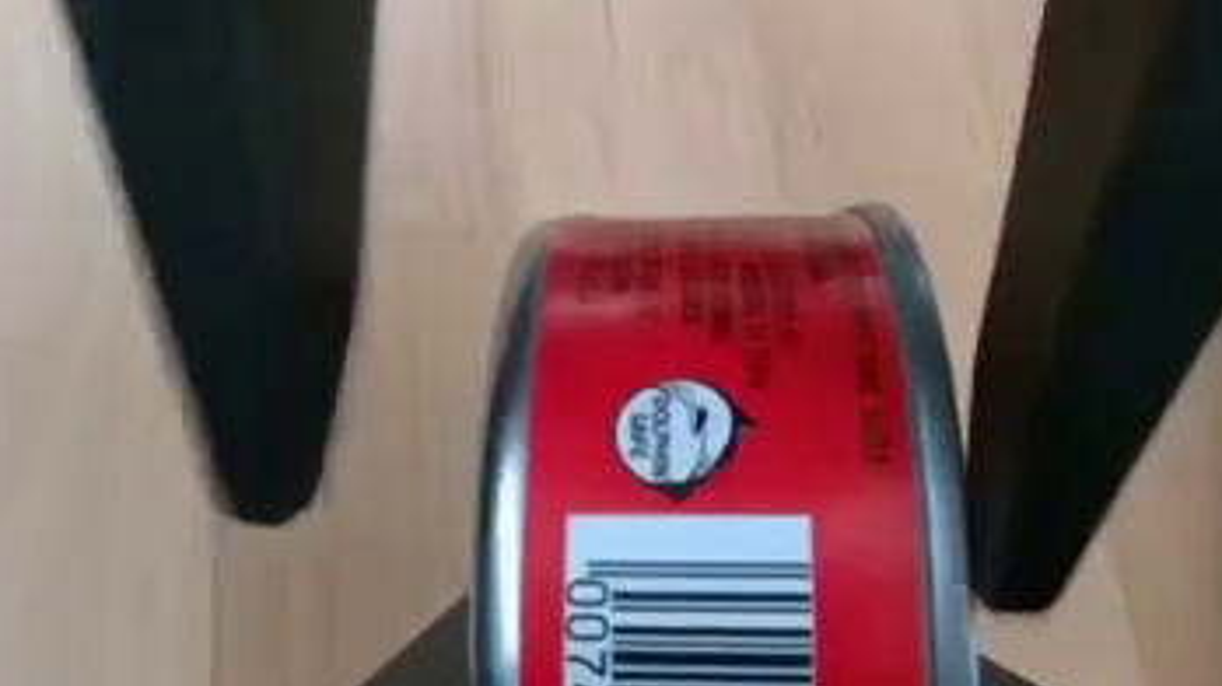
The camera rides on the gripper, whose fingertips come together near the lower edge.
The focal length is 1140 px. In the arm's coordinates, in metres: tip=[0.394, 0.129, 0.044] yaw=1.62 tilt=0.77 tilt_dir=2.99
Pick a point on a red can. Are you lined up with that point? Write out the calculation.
Red can: pixel (723, 663)
Spot straight below the gripper: (688, 648)
Error right in the image ~ -0.007 m, after correcting for the viewing angle (in raw pixels, the point is right of the landing spot)
Error up in the image ~ -0.009 m
Image right, in the arm's axes = (cos(yaw), sin(yaw)) = (cos(1.62), sin(1.62)) = (-0.049, 0.999)
Image up, in the arm's axes = (-sin(yaw), cos(yaw)) = (-0.999, -0.049)
Move = error right * image right + error up * image up = -0.007 * (-0.049, 0.999) + (-0.009) * (-0.999, -0.049) = (0.009, -0.007) m
New position = tip + move = (0.394, 0.129) + (0.009, -0.007) = (0.403, 0.122) m
Distance to move = sqrt(0.009**2 + (-0.007)**2) = 0.011 m
Lined up (within 0.02 m)? 0.011 < 0.02, so yes
